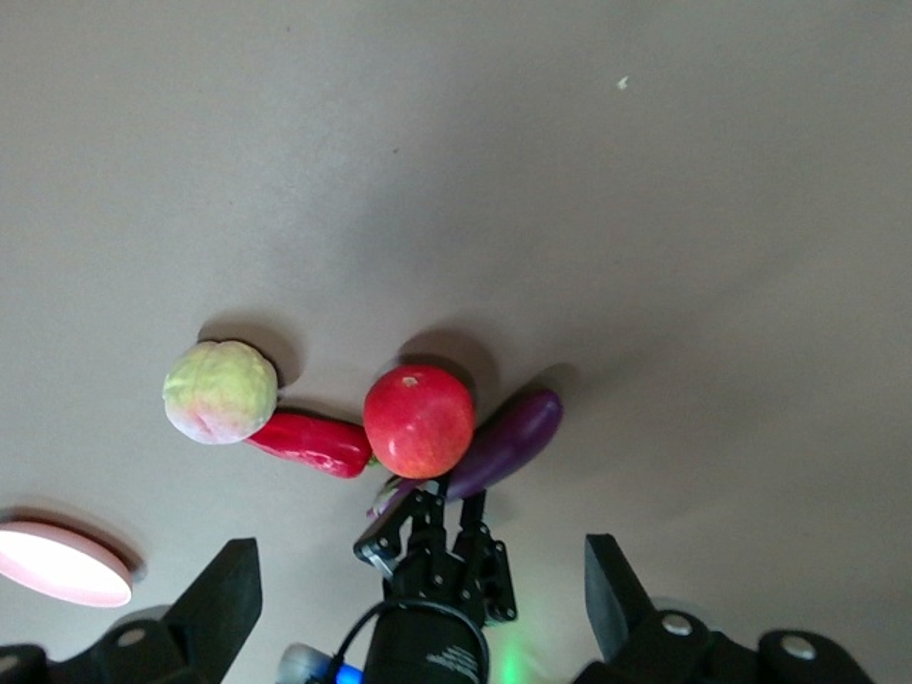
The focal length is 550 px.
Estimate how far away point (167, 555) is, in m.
0.65
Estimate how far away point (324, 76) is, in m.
0.28
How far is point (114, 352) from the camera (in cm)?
43.5
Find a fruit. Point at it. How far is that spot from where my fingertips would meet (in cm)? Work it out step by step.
Where the fingertips would meet: pixel (423, 545), depth ~ 16.4 cm
Fruit: pixel (419, 412), depth ~ 34.8 cm
Forward = object depth - fingertip depth = 34.8 - 16.4 = 18.4 cm
Right of the fingertips ~ -1.4 cm
Down from the fingertips ~ -1.7 cm
Total distance = sqrt(forward**2 + right**2 + down**2) = sqrt(18.4**2 + (-1.4)**2 + (-1.7)**2) = 18.5 cm
